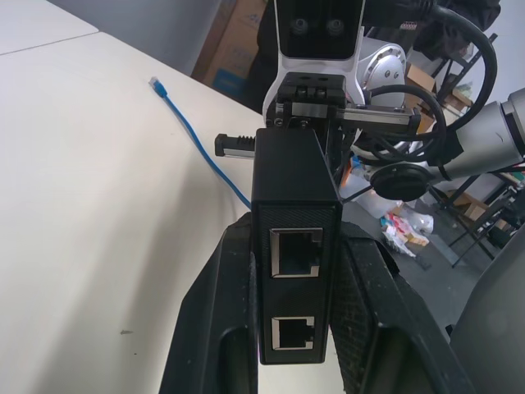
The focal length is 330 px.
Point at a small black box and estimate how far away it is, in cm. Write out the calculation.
Pixel: (296, 204)
Endpoints: (253, 245), (337, 245)
Apparent size = 337 - 253 = 84 px
Actual size: about 2.0 cm
Distance = focal length * actual size / apparent size = 330 * 2.0 / 84 = 7.9 cm
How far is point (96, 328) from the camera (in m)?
0.197
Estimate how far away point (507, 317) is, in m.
0.277
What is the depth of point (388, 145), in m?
0.259
